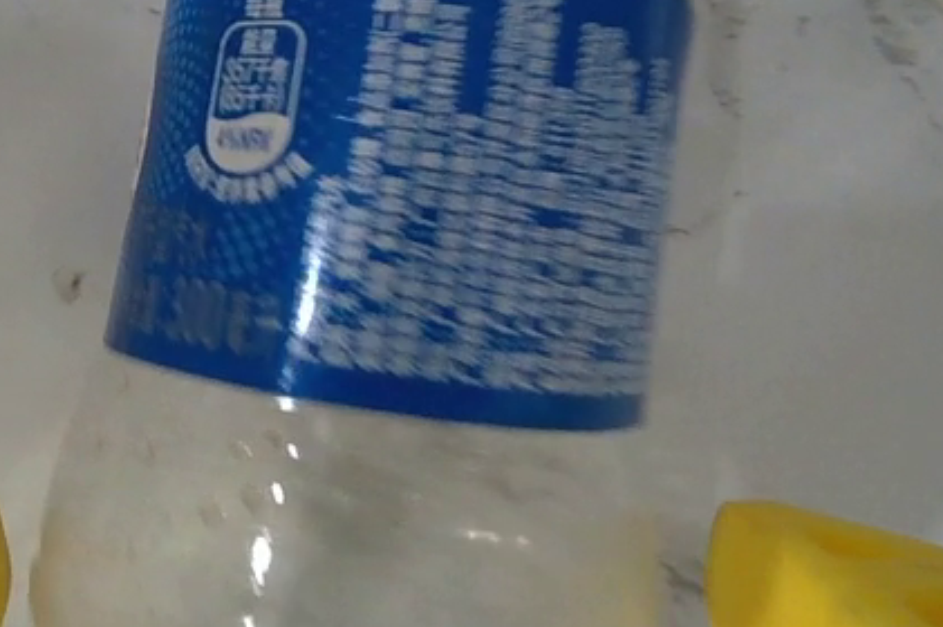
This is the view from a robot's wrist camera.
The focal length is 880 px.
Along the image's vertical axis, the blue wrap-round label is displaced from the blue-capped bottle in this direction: up.
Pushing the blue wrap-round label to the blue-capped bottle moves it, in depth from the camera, farther
